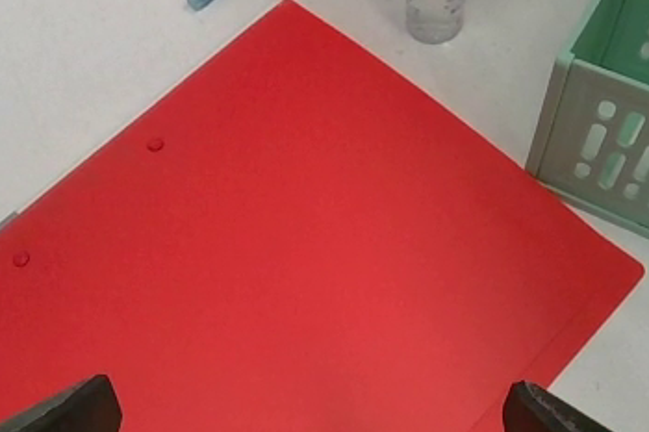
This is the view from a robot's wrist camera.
After rotating the image a quarter turn to the left, would the red folder at (x=312, y=279) sit above or below the bottle at (x=432, y=21)?
below
To slide the red folder at (x=312, y=279) toward the bottle at (x=432, y=21), which way do I push it, right or left, from the camera's view?
right
